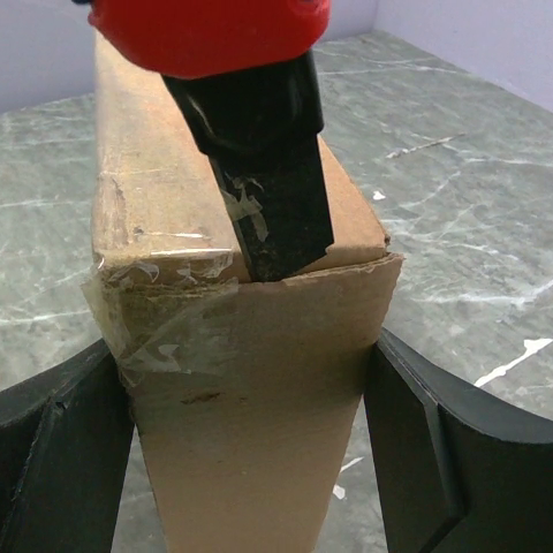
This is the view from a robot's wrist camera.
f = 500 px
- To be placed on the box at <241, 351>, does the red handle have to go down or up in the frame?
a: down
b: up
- a: down
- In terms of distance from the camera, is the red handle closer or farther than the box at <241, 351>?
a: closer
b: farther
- a: closer
